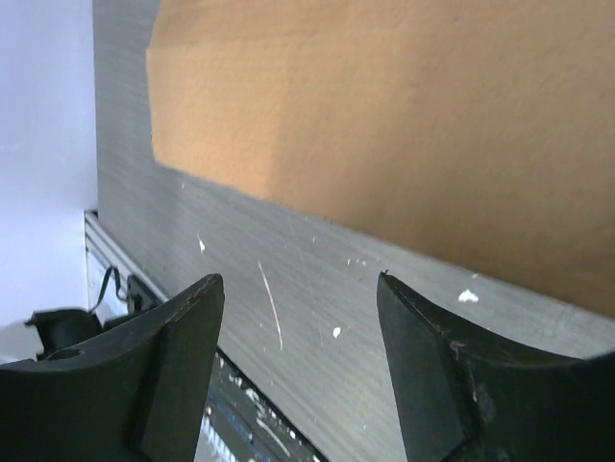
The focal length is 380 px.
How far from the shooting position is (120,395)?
0.226 feet

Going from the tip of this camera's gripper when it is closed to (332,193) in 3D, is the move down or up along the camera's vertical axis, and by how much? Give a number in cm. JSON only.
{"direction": "up", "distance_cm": 3.2}

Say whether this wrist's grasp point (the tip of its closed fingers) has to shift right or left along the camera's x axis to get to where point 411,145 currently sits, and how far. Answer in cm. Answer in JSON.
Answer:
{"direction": "right", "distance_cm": 3.2}

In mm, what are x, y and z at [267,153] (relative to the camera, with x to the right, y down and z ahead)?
(-13, -31, 144)

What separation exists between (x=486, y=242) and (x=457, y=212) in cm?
1.0

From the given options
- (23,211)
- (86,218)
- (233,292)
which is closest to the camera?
(233,292)

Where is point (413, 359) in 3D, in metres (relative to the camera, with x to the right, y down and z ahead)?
(0.030, 0.034, 0.103)

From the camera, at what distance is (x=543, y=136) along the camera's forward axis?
0.273 ft

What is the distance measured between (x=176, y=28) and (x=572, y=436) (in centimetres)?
19.9

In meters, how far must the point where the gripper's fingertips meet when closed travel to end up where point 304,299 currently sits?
0.156

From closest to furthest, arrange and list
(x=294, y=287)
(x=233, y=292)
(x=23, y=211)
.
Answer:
(x=294, y=287) → (x=233, y=292) → (x=23, y=211)

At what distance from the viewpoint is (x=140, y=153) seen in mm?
476

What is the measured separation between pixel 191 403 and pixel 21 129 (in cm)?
63.0

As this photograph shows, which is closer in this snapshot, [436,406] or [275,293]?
[436,406]

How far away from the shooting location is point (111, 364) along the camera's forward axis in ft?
0.217

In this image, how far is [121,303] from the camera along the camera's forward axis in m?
0.596

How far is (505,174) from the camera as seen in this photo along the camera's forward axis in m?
0.089

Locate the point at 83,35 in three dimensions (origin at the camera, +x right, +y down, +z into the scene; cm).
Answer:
(-32.2, -29.4, 54.8)

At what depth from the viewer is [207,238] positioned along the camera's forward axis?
1.288 ft

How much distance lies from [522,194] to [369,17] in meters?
0.065

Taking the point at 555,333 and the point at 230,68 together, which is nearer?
the point at 230,68

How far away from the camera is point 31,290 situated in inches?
26.64

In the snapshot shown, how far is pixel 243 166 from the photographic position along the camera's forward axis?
6.15 inches

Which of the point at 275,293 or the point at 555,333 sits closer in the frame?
the point at 555,333

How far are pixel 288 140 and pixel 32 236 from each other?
26.82 inches

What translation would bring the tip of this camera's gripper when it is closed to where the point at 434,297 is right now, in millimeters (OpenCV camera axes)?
(80, 19, 72)
